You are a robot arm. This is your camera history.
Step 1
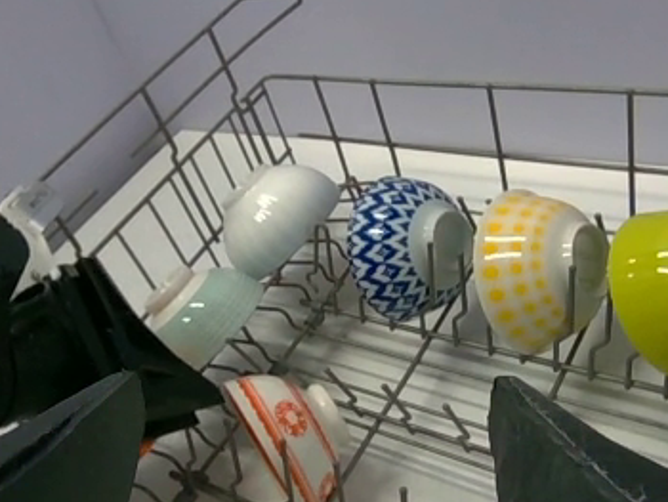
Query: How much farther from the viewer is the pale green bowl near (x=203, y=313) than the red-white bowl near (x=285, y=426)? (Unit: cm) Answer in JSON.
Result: {"answer_cm": 9.2}
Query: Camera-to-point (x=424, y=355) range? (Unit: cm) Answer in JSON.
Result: {"answer_cm": 61.6}
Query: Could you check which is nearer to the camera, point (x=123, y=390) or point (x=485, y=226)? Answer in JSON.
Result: {"answer": "point (x=123, y=390)"}
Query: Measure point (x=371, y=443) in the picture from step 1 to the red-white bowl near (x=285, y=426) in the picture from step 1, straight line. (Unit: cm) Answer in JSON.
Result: {"answer_cm": 11.0}
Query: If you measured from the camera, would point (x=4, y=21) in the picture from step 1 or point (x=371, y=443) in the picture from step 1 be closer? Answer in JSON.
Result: {"answer": "point (x=371, y=443) in the picture from step 1"}
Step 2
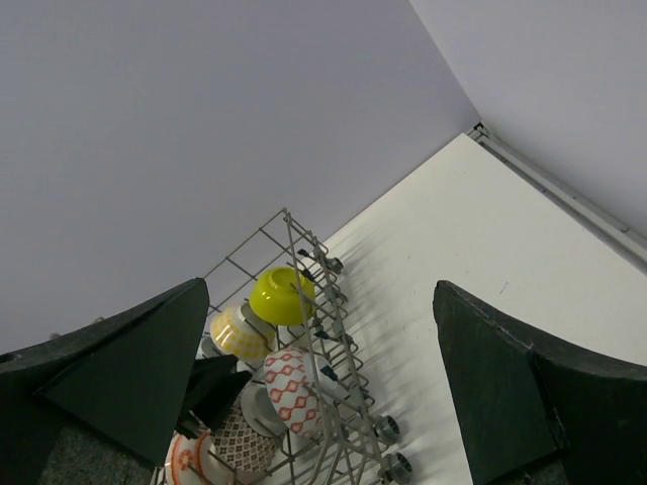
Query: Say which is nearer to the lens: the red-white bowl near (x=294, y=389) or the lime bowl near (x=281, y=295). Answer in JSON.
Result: {"answer": "red-white bowl"}
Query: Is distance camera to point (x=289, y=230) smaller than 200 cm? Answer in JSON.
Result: {"answer": true}
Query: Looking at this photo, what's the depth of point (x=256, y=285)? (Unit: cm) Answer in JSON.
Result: {"answer_cm": 67.3}
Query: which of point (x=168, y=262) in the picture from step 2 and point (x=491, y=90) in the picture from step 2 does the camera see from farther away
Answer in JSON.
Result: {"answer": "point (x=168, y=262) in the picture from step 2"}
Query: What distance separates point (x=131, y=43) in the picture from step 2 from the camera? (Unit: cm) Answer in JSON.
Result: {"answer_cm": 60.1}
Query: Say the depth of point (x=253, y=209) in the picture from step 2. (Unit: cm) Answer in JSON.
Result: {"answer_cm": 78.4}
